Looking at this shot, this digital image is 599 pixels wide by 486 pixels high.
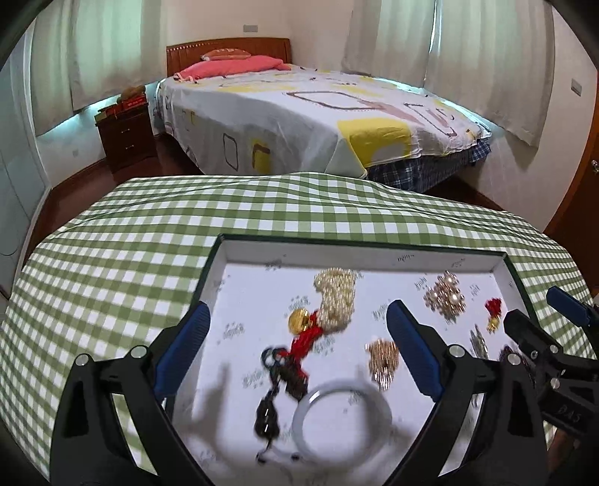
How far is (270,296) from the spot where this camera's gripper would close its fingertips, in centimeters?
7.0

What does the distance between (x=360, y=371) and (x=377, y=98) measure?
0.82 m

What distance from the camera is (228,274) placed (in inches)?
8.16

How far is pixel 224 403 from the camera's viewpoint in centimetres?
12.7

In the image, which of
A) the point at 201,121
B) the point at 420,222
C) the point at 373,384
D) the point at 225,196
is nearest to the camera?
the point at 373,384

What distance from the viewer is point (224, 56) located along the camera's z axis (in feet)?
4.50

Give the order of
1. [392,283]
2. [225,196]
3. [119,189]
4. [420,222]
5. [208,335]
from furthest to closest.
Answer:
[119,189]
[225,196]
[420,222]
[392,283]
[208,335]

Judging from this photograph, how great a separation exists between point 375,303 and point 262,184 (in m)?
0.22

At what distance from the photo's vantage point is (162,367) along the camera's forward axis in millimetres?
61

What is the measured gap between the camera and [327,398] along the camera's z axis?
0.443 ft

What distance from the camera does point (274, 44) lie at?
1.82 meters

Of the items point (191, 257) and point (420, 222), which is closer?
point (191, 257)

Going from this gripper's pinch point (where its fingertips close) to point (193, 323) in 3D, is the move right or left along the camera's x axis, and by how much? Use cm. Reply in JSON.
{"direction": "left", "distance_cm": 4.7}

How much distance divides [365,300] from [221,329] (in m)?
0.13

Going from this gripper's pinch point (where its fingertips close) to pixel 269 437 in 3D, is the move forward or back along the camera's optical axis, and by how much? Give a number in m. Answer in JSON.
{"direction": "back", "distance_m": 0.024}

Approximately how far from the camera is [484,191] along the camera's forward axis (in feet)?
3.96

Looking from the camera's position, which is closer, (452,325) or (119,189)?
(452,325)

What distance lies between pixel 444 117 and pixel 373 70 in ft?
3.10

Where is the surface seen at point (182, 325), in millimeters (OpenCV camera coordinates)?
(-50, 36, 85)

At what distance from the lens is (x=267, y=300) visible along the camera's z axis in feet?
0.63

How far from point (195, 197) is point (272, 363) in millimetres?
232

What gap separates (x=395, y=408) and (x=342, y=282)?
0.12 meters

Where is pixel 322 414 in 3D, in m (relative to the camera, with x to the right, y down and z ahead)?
(0.017, 0.120, 0.126)

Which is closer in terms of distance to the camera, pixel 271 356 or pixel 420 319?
pixel 271 356

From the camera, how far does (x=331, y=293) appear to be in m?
0.18

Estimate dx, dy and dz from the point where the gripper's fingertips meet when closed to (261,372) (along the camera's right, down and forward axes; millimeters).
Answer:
(-27, 61, 17)

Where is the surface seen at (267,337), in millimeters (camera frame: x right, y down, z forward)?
(-24, 75, 168)
